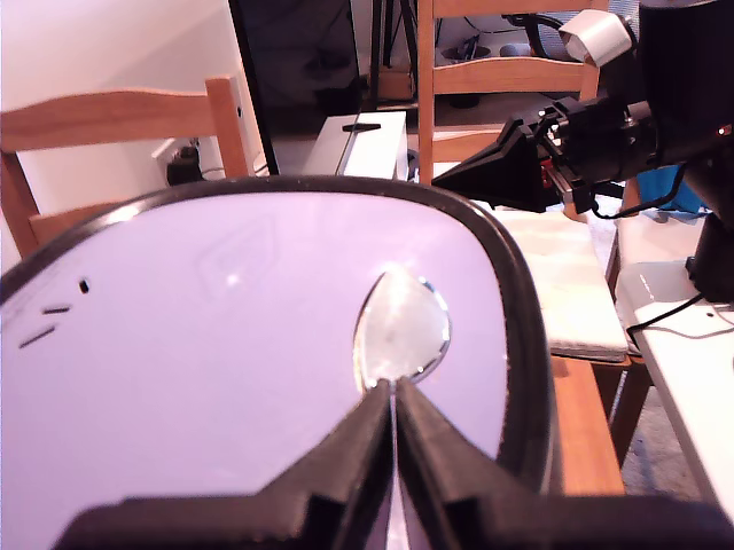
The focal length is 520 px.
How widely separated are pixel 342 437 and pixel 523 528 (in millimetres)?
51

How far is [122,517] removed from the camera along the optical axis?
56 millimetres

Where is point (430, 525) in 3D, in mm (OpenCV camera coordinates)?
(10, 41, 86)

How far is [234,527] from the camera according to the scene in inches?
2.14

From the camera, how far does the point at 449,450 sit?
9.2 centimetres

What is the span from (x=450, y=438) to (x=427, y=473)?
12 mm

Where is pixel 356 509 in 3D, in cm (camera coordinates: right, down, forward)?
(-0.2, 3.7, 8.1)

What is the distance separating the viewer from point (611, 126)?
0.38 meters

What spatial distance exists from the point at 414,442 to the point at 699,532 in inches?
2.07

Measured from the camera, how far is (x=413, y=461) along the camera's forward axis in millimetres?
97

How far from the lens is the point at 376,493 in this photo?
101 mm

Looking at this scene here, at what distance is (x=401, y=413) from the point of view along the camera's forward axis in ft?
0.36

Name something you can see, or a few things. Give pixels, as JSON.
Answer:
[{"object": "silver teardrop-shaped button", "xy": [401, 325]}, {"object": "lid", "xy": [231, 334]}]

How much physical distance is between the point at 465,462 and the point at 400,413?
0.99 inches

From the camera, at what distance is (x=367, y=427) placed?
10.2 cm
